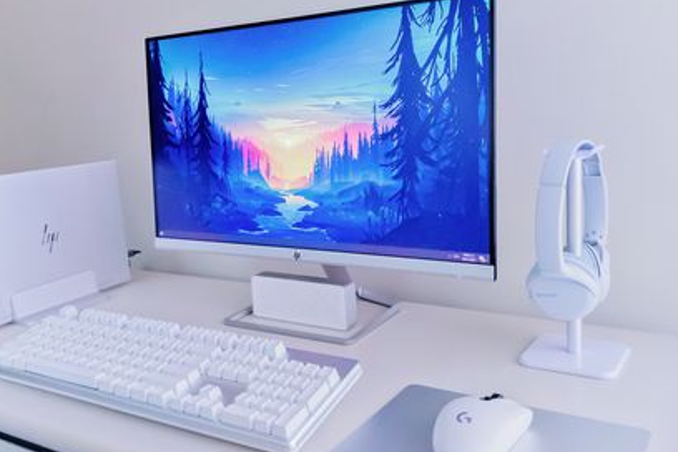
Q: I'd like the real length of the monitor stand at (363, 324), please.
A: 0.7 feet
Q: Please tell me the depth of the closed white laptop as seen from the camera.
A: 4.6 feet
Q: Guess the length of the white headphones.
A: 0.6 feet
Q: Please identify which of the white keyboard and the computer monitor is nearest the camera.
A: The white keyboard
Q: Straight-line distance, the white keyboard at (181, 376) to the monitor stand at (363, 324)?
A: 1.0 feet
